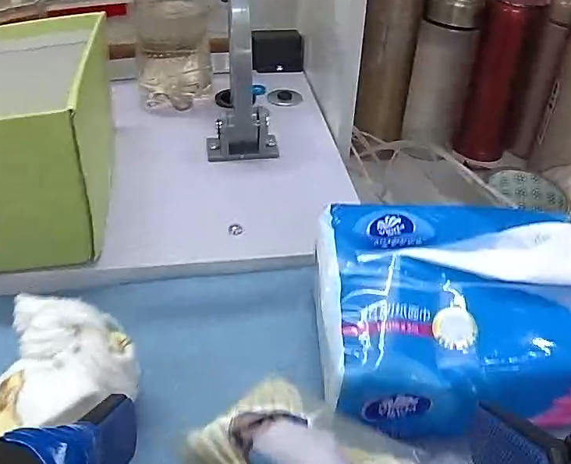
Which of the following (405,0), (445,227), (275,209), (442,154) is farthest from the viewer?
(442,154)

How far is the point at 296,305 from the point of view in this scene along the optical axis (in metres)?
0.295

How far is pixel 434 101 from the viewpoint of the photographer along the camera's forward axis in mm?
587

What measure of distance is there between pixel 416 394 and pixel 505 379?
1.41 inches

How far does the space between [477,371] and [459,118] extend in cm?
45.2

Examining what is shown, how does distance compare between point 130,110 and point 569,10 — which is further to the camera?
point 569,10

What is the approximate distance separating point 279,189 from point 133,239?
3.77 inches

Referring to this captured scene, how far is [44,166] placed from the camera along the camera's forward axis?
0.831ft

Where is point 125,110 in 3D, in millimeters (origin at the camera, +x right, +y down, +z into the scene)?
(-124, -95, 434)

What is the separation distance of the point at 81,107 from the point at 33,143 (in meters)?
0.030

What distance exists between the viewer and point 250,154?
0.382m

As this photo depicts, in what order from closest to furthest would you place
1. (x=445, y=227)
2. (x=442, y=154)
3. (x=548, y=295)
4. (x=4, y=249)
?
(x=548, y=295) → (x=445, y=227) → (x=4, y=249) → (x=442, y=154)

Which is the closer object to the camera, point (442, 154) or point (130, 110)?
point (130, 110)

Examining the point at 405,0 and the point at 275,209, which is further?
the point at 405,0

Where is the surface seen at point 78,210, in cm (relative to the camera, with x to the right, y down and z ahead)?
(-10.1, -1.1, 27.2)

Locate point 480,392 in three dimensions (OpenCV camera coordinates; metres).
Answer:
(0.074, 0.061, 0.206)

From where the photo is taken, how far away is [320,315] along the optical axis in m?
0.251

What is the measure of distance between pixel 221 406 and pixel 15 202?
139 mm

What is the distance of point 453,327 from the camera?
0.215 metres

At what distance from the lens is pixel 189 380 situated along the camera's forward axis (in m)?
0.257

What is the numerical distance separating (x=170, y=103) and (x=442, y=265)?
0.275m

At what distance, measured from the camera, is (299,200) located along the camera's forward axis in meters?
0.348

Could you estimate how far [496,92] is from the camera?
57.1cm
